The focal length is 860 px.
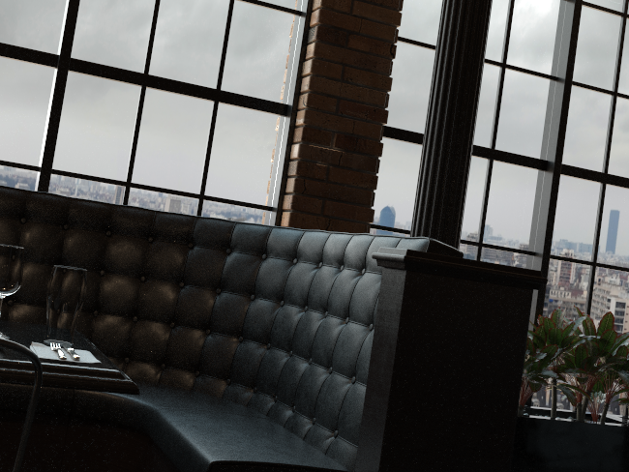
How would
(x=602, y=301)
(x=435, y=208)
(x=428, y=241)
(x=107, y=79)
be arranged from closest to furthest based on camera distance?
(x=428, y=241)
(x=435, y=208)
(x=107, y=79)
(x=602, y=301)

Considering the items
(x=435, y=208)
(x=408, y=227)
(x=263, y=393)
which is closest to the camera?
(x=263, y=393)

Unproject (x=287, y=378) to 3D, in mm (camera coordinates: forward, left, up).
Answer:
(3120, 98, -514)

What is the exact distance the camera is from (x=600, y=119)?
5439 millimetres

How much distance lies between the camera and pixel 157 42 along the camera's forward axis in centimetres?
431

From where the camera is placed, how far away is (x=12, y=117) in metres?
4.03

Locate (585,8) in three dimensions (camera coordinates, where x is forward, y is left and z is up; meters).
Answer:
(5.38, -1.67, 1.41)

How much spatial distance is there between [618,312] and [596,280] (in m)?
0.27

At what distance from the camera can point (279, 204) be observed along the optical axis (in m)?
4.51

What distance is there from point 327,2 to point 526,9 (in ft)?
4.67

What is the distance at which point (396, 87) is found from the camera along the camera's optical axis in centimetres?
486

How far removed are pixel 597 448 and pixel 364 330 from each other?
2526 millimetres

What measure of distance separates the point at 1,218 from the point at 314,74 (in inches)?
70.5

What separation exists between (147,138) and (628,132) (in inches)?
121

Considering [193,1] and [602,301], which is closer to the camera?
[193,1]

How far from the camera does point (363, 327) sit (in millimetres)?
2783

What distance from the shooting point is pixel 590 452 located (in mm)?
4722

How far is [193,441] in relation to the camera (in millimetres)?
2541

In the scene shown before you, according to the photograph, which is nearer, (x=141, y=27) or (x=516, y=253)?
(x=141, y=27)

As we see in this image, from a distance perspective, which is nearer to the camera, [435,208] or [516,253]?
[435,208]

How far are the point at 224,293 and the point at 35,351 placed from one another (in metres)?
1.52

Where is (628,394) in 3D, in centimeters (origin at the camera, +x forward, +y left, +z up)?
(512, -180, -91)

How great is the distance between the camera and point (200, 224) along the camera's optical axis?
368 centimetres
